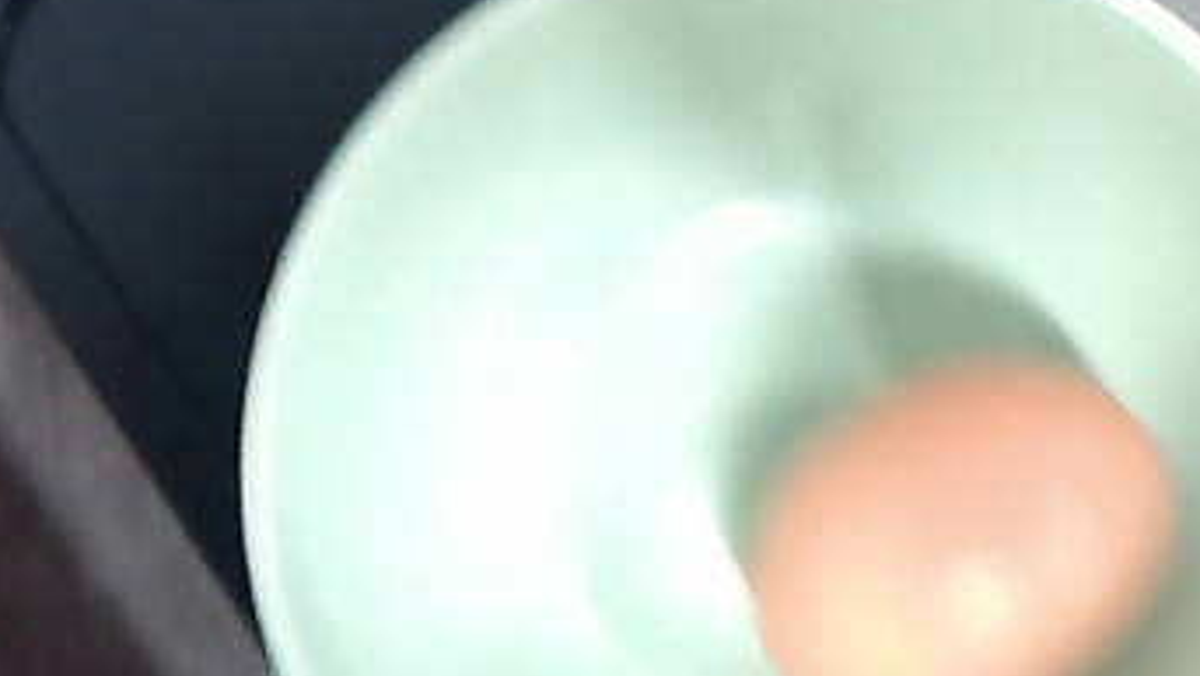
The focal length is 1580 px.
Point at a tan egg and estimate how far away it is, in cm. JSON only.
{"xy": [963, 548], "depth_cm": 22.6}
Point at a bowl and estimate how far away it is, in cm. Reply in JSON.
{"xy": [537, 425], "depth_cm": 23.4}
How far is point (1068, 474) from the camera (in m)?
0.23
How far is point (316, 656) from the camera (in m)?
0.19
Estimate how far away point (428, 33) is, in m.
0.25
